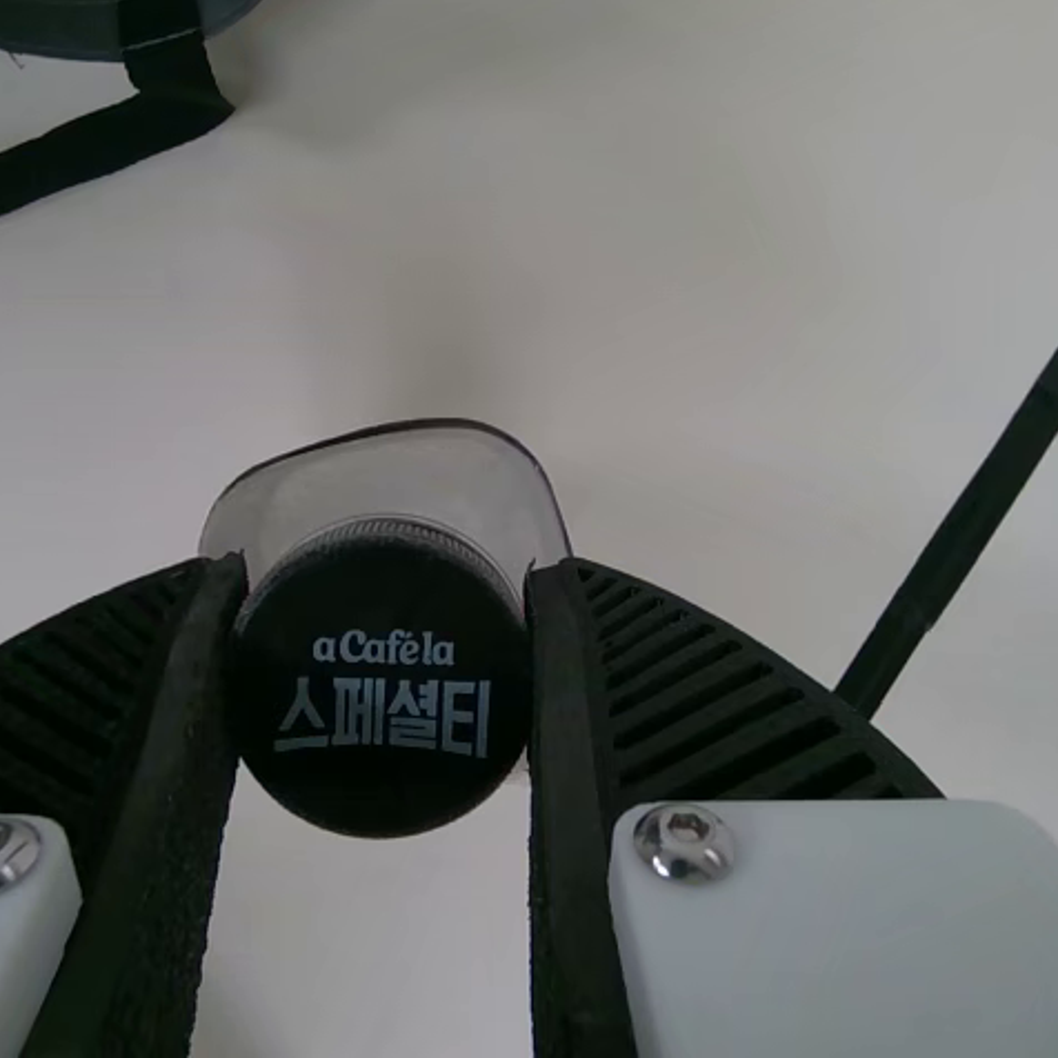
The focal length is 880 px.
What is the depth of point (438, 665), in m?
0.10
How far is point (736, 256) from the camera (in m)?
0.34
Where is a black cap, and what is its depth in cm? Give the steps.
Position in the image: (383, 692)
Edges: (381, 518), (381, 834)
Size in the image = 834 - 518 = 316 px
True size ~ 3.8 cm
Depth = focal length * true size / size in the image = 880 * 3.8 / 316 = 10.6 cm
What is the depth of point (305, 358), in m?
0.33
